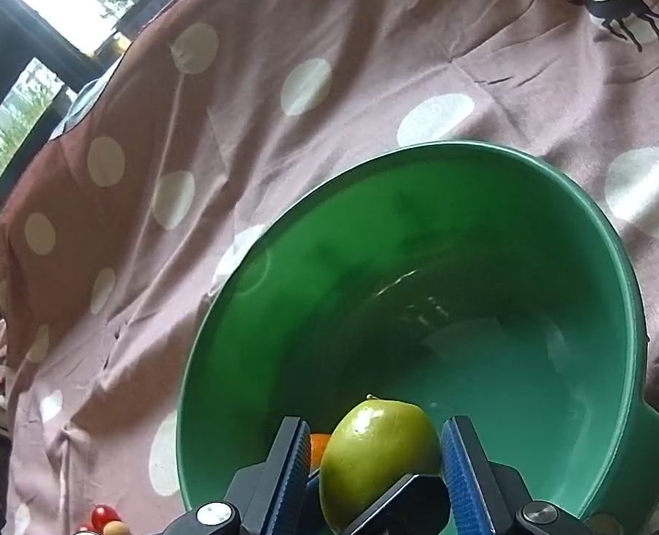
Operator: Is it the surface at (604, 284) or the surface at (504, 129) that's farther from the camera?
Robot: surface at (504, 129)
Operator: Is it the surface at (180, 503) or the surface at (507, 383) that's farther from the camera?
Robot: surface at (180, 503)
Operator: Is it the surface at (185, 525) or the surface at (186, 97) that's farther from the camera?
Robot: surface at (186, 97)
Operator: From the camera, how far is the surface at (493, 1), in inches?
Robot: 13.4
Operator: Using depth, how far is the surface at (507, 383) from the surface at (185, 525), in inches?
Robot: 6.3
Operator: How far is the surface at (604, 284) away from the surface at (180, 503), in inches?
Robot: 11.9
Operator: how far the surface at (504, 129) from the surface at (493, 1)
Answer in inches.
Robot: 6.5
